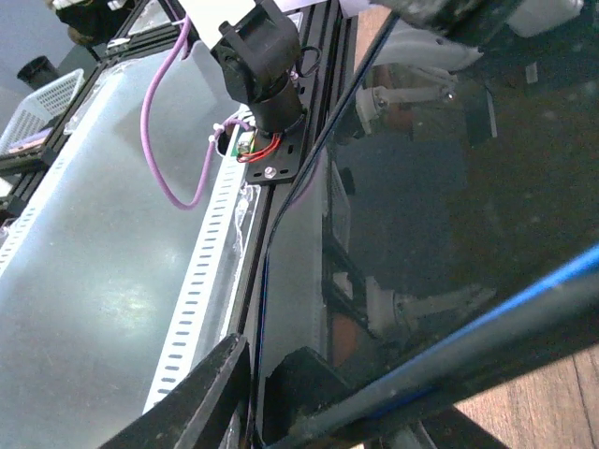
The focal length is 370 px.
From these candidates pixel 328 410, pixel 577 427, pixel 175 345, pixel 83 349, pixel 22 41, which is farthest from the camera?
pixel 22 41

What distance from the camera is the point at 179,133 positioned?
57.1cm

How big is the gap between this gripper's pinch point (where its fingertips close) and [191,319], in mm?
309

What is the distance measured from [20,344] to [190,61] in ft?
1.767

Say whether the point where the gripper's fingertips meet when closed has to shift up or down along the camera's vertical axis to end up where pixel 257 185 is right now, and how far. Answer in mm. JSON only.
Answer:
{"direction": "up", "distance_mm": 82}

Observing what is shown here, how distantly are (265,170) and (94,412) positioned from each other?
0.311 metres

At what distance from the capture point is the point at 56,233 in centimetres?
54.0

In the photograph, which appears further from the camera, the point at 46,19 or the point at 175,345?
the point at 46,19

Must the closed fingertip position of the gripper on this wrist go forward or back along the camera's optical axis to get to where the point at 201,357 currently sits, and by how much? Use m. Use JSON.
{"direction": "forward", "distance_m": 0.254}

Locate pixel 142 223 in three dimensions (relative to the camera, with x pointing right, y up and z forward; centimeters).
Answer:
(-20.7, 0.2, 48.5)

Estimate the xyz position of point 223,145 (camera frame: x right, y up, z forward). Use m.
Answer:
(-0.105, 0.112, 0.515)

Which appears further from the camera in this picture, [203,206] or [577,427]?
[203,206]

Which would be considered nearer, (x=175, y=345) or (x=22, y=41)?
(x=175, y=345)

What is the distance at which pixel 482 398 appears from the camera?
0.848 feet

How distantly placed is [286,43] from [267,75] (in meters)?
0.039

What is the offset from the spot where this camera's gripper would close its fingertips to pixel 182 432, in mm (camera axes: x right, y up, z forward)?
(-19, 3, -41)

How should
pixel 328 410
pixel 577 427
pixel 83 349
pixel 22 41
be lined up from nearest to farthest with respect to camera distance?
1. pixel 328 410
2. pixel 577 427
3. pixel 83 349
4. pixel 22 41

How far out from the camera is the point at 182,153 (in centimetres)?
53.9

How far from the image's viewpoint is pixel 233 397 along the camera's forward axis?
0.075 metres

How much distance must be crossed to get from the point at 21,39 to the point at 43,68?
26.2 centimetres

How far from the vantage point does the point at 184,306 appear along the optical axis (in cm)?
38.8

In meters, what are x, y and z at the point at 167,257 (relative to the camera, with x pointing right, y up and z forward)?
(-0.156, -0.040, 0.436)

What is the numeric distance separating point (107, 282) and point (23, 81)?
329.6cm

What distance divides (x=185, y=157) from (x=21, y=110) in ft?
3.249

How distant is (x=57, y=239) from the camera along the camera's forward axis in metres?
0.530

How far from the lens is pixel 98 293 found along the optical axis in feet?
1.454

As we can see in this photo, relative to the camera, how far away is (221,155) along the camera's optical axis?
50.3 cm
